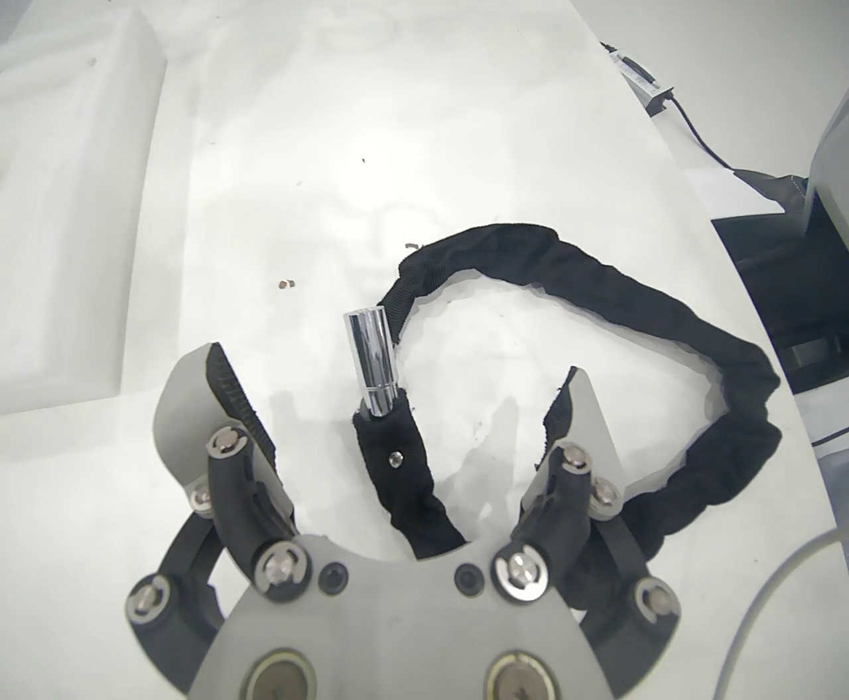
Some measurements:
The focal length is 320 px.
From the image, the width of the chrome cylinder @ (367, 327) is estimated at 1.7 centimetres.
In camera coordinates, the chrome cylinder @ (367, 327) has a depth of 13.4 centimetres.
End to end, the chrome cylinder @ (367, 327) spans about 4.7 centimetres.
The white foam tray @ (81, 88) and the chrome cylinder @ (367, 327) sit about 26.1 centimetres from each other.
